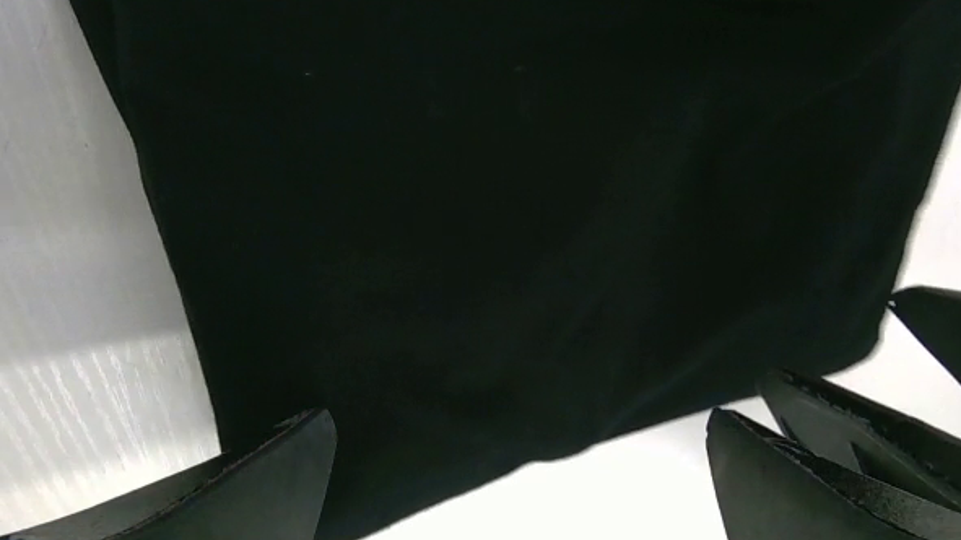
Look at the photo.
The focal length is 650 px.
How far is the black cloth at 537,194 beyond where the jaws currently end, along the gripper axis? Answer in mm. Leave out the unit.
55
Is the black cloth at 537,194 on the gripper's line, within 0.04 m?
yes
